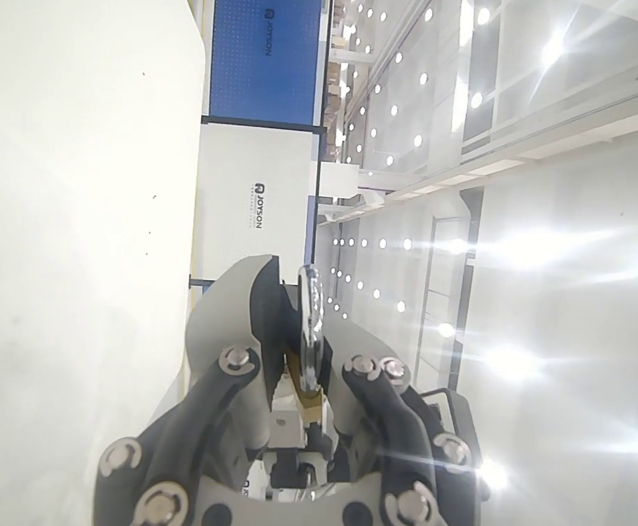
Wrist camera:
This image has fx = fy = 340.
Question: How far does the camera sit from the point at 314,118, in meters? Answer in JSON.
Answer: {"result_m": 3.03}

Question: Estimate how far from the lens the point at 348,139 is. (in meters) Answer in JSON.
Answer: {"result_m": 8.05}

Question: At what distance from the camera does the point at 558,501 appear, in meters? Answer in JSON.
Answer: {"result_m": 3.94}

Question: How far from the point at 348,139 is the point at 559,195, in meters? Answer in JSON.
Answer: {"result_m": 4.94}

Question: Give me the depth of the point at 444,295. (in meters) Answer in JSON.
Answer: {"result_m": 6.22}

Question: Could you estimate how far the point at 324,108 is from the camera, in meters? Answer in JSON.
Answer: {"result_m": 3.05}

